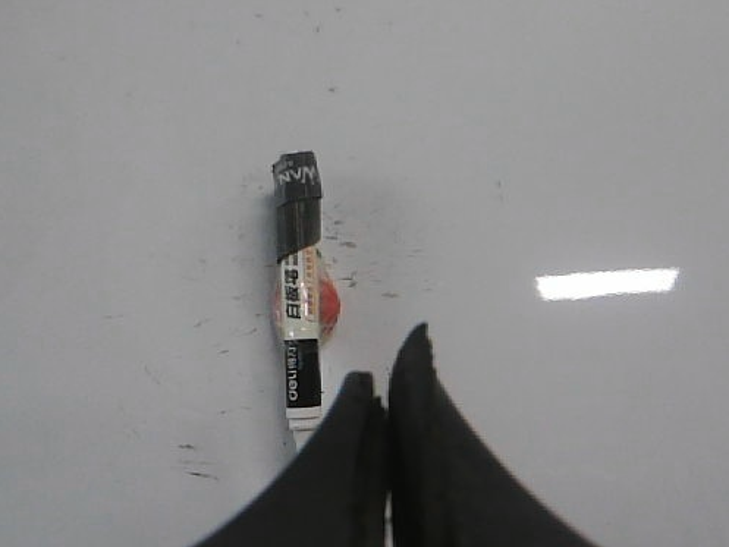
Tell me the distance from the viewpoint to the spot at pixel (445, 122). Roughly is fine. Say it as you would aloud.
Thirty-three centimetres
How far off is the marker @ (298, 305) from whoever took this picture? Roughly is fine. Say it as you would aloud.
Thirty centimetres
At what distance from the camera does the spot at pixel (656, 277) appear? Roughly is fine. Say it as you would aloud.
Thirty-two centimetres
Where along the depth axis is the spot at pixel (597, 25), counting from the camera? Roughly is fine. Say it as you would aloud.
Thirty-three centimetres
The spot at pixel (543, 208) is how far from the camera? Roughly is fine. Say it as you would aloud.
Thirty-three centimetres
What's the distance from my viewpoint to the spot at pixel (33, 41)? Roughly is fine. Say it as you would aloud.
Thirty-five centimetres
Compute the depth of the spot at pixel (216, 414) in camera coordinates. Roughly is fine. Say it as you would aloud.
Thirty-three centimetres
